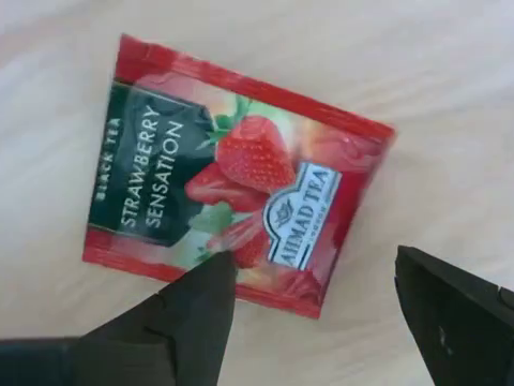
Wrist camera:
Question: Side offset from my fingertips to the strawberry sachet @ (x=230, y=175)? [cm] Digits only. Use signs: + is right.
Answer: -2.4

Question: What is the up/down distance the TCP must travel in the tool frame to align with the strawberry sachet @ (x=230, y=175)? [cm] Digits only. Positive means up.
Answer: 2.8

Question: How far away does the strawberry sachet @ (x=230, y=175) sit from the point where this was shot? [cm] Digits only.
Answer: 9.6

